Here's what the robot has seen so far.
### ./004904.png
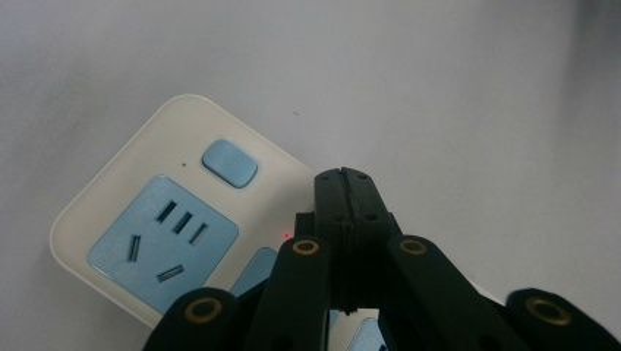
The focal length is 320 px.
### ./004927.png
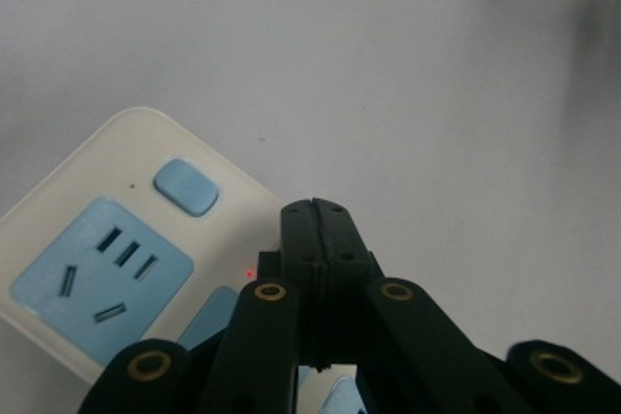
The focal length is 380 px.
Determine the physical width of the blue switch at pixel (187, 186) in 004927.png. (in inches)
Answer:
About 0.5 in.
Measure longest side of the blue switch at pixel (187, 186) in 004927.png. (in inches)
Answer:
It's about 0.8 in long.
